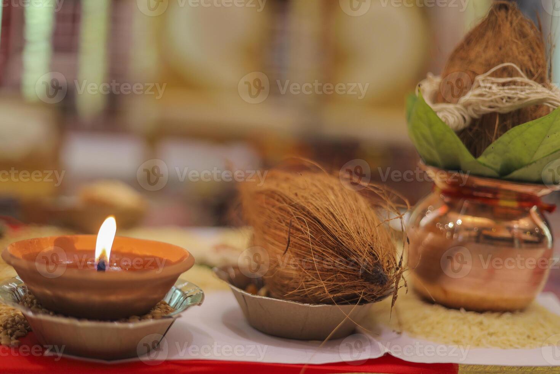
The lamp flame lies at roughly 49 cm from the camera.
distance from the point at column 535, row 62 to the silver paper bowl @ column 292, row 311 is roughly 28 cm
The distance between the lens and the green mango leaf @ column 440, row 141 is 59 cm.
